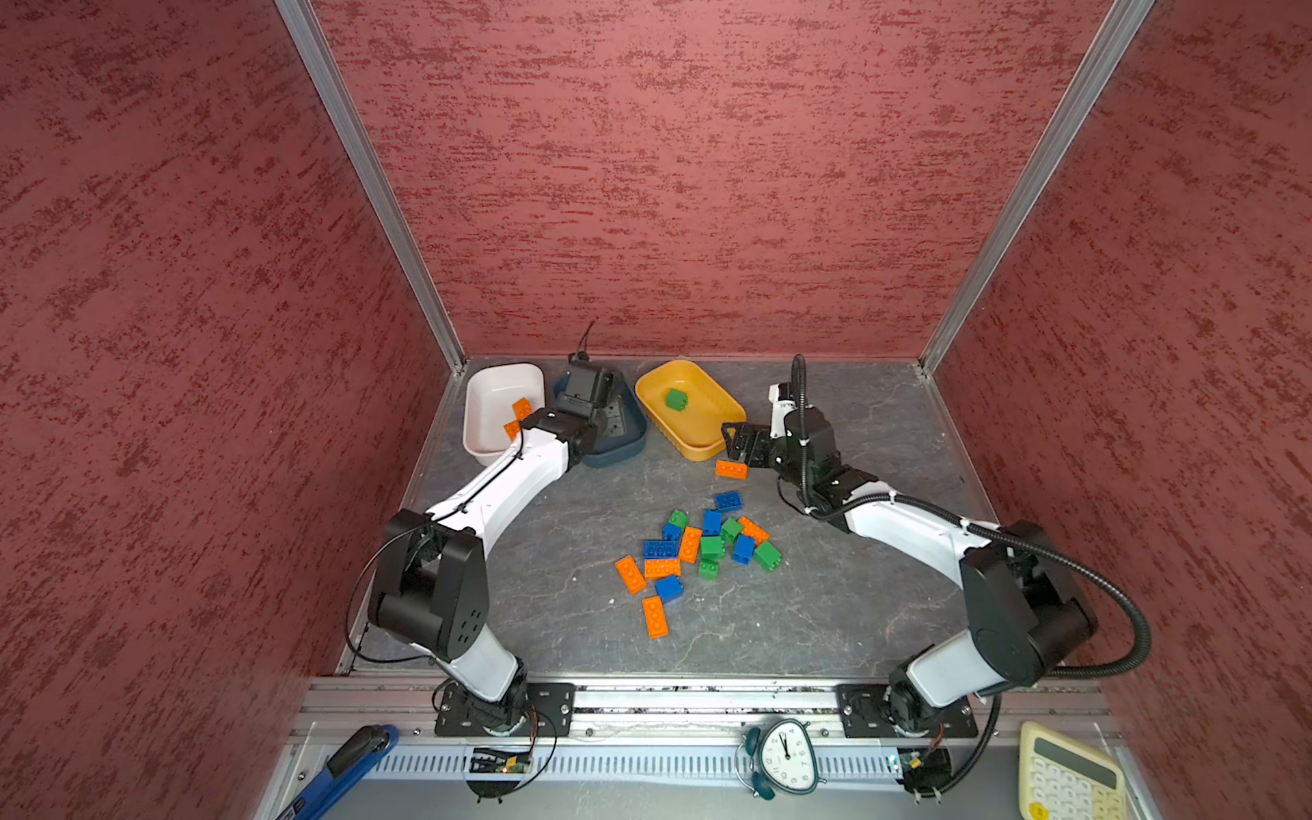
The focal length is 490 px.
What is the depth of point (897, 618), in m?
0.852
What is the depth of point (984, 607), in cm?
46.7
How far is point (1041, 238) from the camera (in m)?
0.903
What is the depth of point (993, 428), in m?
1.037
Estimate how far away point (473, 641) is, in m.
0.495
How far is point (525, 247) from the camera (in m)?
1.028
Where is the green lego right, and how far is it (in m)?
(767, 553), 0.899 m
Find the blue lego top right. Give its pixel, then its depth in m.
(725, 501), 0.975 m
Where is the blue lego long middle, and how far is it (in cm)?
(652, 549), 91.8 cm
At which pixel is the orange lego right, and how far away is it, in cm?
(760, 536), 93.4 cm
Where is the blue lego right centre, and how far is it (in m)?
(742, 554), 0.896 m
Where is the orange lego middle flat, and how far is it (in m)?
(654, 568), 0.887 m
